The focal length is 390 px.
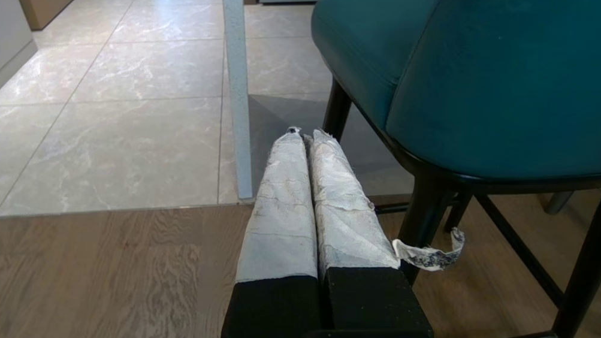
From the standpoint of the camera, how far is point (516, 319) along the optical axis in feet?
2.904

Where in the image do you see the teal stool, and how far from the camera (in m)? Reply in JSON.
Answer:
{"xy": [516, 57], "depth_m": 0.278}

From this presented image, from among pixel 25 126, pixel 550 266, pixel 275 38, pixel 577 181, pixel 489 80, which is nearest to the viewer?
pixel 489 80

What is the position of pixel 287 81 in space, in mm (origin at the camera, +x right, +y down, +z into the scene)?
(-58, -377, 1670)

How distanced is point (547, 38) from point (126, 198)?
1.074m

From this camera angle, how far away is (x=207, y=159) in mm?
1246

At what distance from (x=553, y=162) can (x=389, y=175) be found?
88.3cm

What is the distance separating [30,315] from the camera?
808 mm

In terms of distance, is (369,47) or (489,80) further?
(369,47)

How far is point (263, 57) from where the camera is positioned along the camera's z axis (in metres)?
1.842

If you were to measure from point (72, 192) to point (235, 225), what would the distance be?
1.660ft

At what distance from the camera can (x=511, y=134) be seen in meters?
0.324

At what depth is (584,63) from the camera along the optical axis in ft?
0.884

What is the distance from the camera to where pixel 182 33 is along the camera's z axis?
2052mm

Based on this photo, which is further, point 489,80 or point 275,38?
point 275,38

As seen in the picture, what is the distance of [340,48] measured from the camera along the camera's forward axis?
0.492 meters

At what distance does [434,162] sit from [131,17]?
236.3 cm

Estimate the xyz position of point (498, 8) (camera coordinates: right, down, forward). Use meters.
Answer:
(0.130, -0.106, 0.262)
